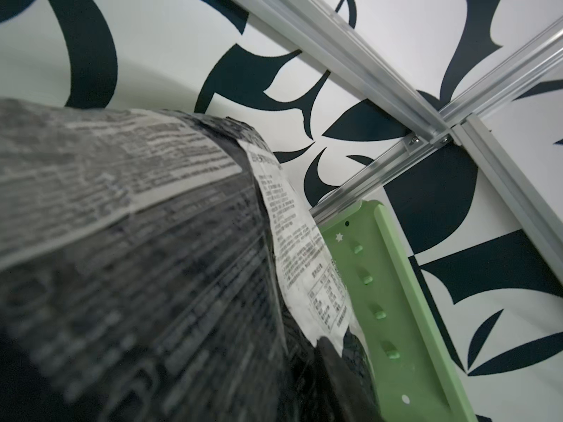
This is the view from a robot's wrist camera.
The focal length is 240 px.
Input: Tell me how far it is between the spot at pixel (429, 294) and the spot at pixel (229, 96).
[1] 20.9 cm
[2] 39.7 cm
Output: 2
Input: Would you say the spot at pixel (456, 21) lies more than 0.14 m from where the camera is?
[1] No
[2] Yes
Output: 2
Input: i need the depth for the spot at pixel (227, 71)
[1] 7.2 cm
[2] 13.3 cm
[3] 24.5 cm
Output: 3
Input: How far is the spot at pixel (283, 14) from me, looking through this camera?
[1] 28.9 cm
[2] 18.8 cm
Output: 2
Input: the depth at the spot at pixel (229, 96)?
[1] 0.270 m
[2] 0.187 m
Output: 1
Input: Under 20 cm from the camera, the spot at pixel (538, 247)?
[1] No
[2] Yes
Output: 1
